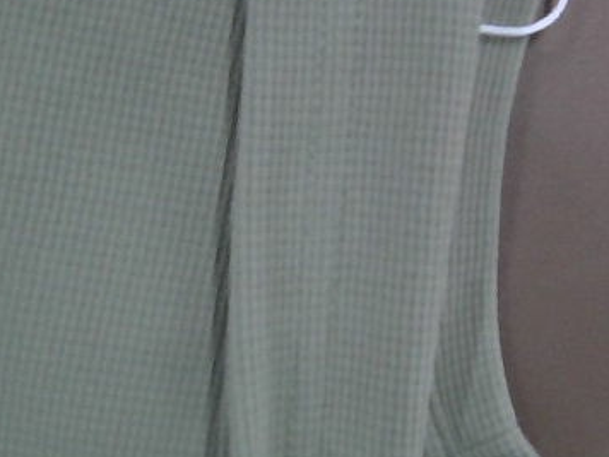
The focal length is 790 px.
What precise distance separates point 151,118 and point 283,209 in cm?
3.1

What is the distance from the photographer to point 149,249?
6.24 inches

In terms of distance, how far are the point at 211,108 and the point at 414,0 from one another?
4.5 centimetres

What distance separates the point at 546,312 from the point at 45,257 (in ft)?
0.342

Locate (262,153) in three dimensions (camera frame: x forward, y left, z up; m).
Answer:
(0.153, 0.008, 0.015)

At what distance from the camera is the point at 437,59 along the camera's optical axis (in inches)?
5.96

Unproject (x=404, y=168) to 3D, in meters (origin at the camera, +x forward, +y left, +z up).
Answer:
(0.154, -0.020, 0.012)

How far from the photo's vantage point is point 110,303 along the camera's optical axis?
0.159 m

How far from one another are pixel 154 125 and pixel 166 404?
2.19 inches

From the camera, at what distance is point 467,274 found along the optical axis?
0.543 feet

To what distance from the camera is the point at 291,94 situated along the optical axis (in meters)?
0.154

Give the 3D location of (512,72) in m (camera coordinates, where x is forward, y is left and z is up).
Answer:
(0.163, -0.044, 0.033)

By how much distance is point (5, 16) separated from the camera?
0.502 feet

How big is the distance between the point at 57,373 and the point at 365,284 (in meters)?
0.063

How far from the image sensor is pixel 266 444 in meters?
0.161

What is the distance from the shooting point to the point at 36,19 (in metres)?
0.153

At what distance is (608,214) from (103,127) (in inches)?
4.22

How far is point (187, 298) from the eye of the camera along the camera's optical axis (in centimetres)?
16.0
